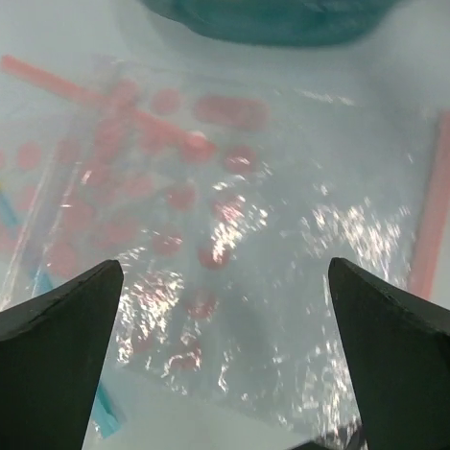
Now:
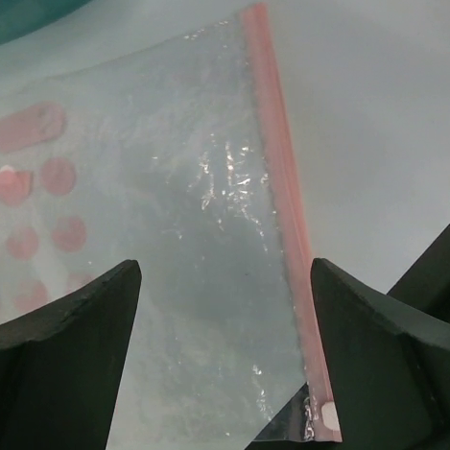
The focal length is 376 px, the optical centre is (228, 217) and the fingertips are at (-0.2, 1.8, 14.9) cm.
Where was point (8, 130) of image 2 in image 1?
[213, 107]
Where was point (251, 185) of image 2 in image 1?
[398, 237]
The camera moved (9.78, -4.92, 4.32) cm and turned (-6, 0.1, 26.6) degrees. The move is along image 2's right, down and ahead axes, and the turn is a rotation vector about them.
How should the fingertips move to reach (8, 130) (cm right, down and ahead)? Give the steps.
In image 1: (213, 107)
Lens distortion: small
With the camera's turn undone = (213, 107) rotated by (6, -0.1, -26.6) degrees = (153, 84)
Disparity in x = 153 - 8 = 145 px
Pixels from centre = 153 - 228 = -75 px
Depth = (focal length * move right - pixels from centre * move ahead) / disparity = (376 * 9.78 - (-75) * 4.32) / 145 = (3677.28 - (-324)) / 145 = 4001.28 / 145 = 27.6 cm
Right of the camera ≈ -16.3 cm
Down from the camera ≈ -6.4 cm
From the fingertips = (right, down, depth) - fingertips = (-16.3, -6.4, 27.6) - (-0.2, 1.8, 14.9) = (-16.1, -8.2, 12.7) cm
Between the fingers? no
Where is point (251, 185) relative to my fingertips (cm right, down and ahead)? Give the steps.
In image 1: (398, 237)
Lens distortion: small
With the camera's turn undone = (398, 237) rotated by (6, -0.1, -26.6) degrees = (381, 120)
Disparity in x = 381 - 251 = 130 px
Pixels from centre = 381 - 228 = 153 px
Depth = (focal length * move right - pixels from centre * move ahead) / disparity = (376 * 9.78 - 153 * 4.32) / 130 = (3677.28 - 660.96) / 130 = 3016.32 / 130 = 23.2 cm
Right of the camera = (x - centre x) * depth / focal length = (251 - 228) * 23.2 / 376 = 1.4 cm
Down from the camera = (y - centre y) * depth / focal length = (185 - 217) * 23.2 / 376 = -2.0 cm
From the fingertips = (right, down, depth) - fingertips = (1.4, -2.0, 23.2) - (-0.2, 1.8, 14.9) = (1.6, -3.8, 8.3) cm
Between the fingers? no
